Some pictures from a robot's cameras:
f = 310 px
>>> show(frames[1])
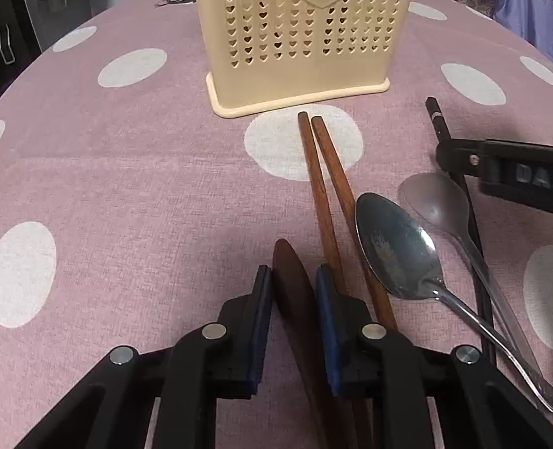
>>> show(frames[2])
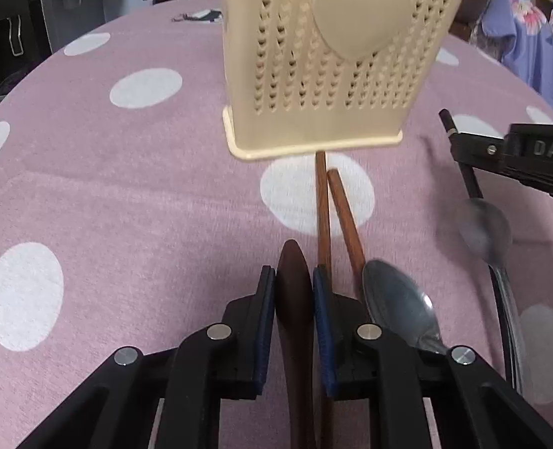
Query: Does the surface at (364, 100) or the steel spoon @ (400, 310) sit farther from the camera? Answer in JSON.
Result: {"value": "surface at (364, 100)"}
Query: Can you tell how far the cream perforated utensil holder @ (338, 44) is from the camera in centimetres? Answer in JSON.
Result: {"value_cm": 14}
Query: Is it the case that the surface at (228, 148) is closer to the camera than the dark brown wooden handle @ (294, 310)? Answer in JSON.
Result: {"value": false}
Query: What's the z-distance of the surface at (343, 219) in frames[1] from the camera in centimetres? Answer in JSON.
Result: {"value_cm": 15}
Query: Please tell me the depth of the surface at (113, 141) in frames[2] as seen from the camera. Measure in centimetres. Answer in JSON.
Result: {"value_cm": 20}
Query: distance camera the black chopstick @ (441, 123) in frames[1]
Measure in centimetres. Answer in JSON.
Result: {"value_cm": 18}
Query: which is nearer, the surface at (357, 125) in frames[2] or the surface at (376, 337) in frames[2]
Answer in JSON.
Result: {"value": "surface at (376, 337) in frames[2]"}
